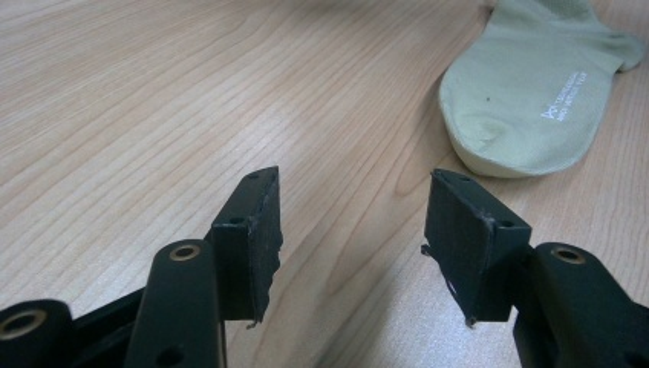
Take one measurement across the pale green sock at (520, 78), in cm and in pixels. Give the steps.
Physical span ≈ 8.4 cm
Edges: (473, 43), (594, 134)
Span in the image = √((594 - 473)² + (134 - 43)²) = 151 px
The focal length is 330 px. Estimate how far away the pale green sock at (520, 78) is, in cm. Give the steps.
Distance = focal length × physical span / span in the image = 330 × 8.4 / 151 = 18.4 cm
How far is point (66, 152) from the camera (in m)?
0.13
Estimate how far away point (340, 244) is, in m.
0.12
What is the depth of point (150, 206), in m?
0.12
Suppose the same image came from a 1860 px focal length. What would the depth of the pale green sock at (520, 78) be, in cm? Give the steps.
Distance = focal length × physical span / span in the image = 1860 × 8.4 / 151 = 103.5 cm
